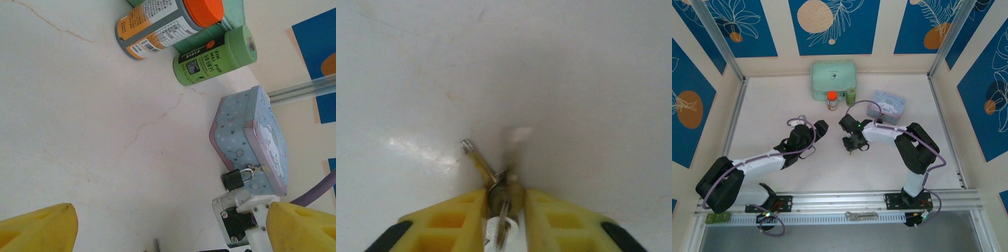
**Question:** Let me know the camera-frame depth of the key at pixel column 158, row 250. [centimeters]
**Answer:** Depth: 24.4 centimeters.

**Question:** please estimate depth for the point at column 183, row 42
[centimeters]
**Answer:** Roughly 33.4 centimeters.

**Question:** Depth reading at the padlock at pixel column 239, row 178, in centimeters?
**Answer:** Approximately 38.3 centimeters.

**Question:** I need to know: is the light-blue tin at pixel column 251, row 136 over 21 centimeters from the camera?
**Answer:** yep

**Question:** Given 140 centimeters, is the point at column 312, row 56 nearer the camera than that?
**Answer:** yep

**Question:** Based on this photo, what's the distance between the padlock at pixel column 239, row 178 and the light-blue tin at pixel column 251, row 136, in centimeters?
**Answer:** 8.1 centimeters or so.

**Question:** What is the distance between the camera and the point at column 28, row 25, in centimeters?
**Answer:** 18.3 centimeters or so.

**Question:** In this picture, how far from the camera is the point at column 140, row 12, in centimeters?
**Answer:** That's 23.4 centimeters.

